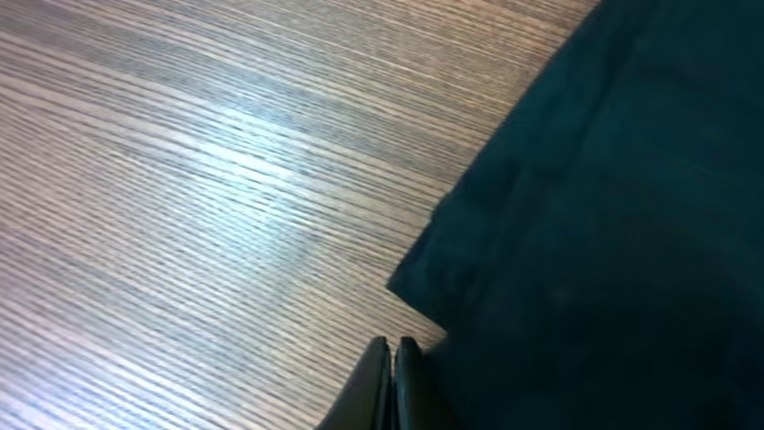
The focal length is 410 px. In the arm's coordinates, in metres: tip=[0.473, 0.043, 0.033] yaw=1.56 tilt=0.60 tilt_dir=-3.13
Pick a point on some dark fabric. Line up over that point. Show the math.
Dark fabric: pixel (601, 267)
Spot straight below the gripper: (396, 332)
Offset right in the picture ≈ 0.068 m
Offset up in the picture ≈ 0.022 m
Picture right, in the arm's axes = (cos(yaw), sin(yaw)) = (cos(1.56), sin(1.56)) = (0.011, 1.000)
Picture up, in the arm's axes = (-sin(yaw), cos(yaw)) = (-1.000, 0.011)
Move = offset right × picture right + offset up × picture up = 0.068 × (0.011, 1.000) + 0.022 × (-1.000, 0.011) = (-0.021, 0.068) m
Goal = tip + move = (0.473, 0.043) + (-0.021, 0.068) = (0.452, 0.111) m
Length of the move = √((-0.021)² + 0.068²) = 0.071 m
Lined up before moving (within 0.02 m)? 0.071 ≥ 0.02, so no
